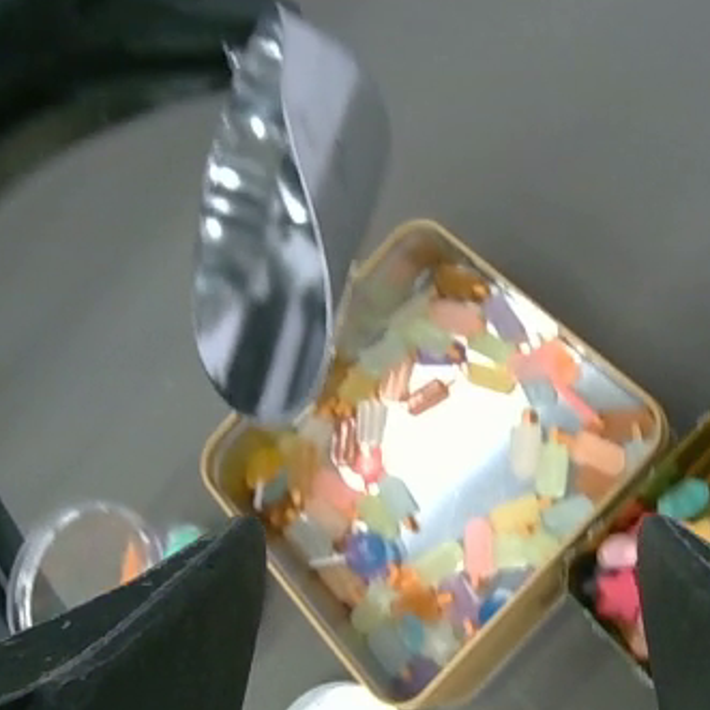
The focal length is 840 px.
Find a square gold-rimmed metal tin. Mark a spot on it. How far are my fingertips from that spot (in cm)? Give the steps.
Where the fingertips would meet: pixel (450, 535), depth ≈ 14.9 cm
Square gold-rimmed metal tin: pixel (451, 451), depth ≈ 44.7 cm
Ahead = object depth − fingertip depth = 44.7 − 14.9 = 29.8 cm
Right of the fingertips ≈ -0.7 cm
Down from the fingertips ≈ -0.4 cm
Straight-line distance = √(ahead² + right² + down²) = √(29.8² + (-0.7)² + (-0.4)²) = 29.8 cm
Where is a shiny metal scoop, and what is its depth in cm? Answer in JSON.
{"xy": [303, 140], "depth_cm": 17.5}
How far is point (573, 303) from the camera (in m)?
0.451
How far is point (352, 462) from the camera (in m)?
0.464
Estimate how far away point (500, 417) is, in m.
0.442
